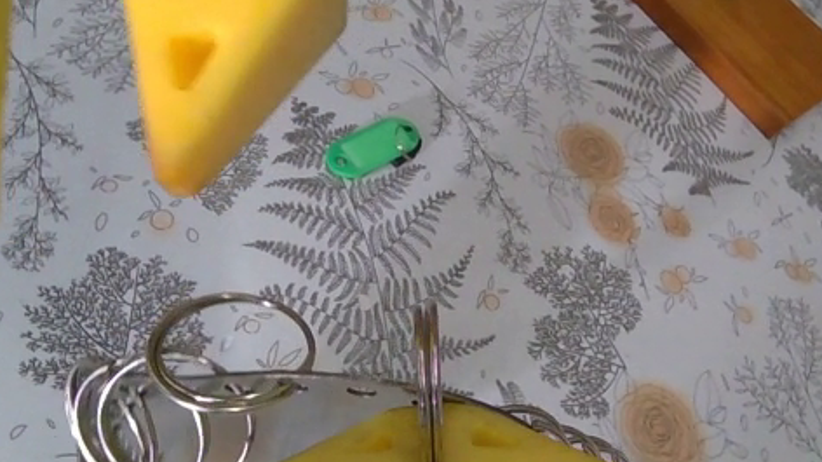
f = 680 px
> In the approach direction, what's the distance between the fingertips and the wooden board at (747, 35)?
384 mm.
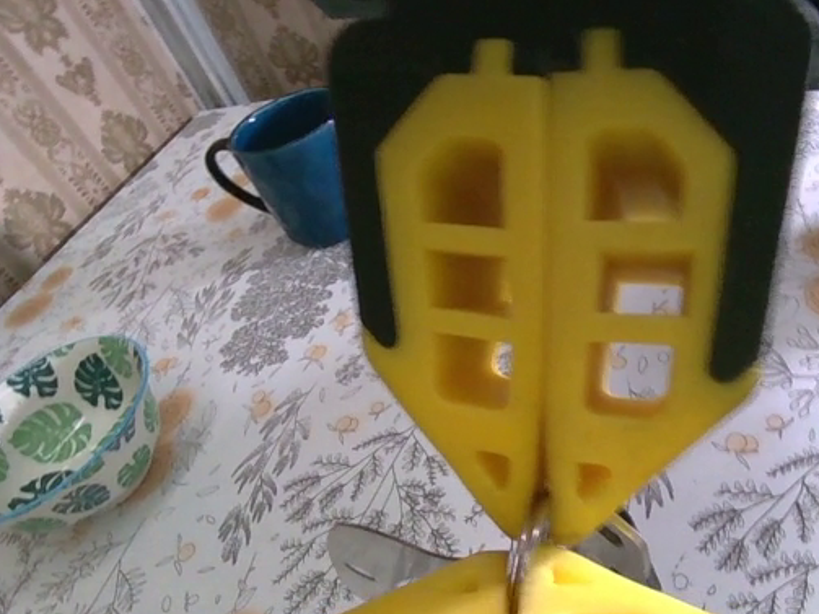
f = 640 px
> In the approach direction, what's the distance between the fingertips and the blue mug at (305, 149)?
361 mm.
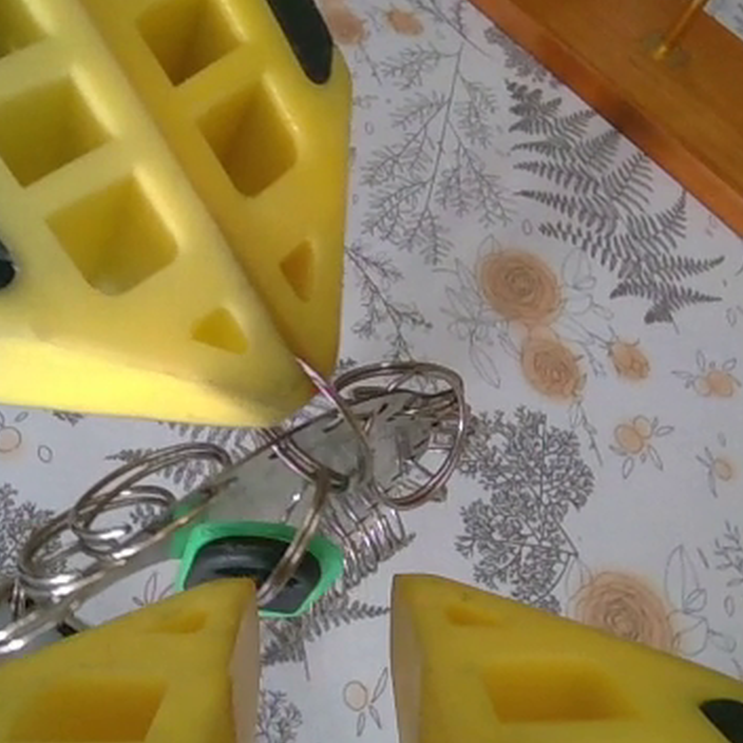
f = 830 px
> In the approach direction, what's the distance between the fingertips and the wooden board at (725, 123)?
372 mm.
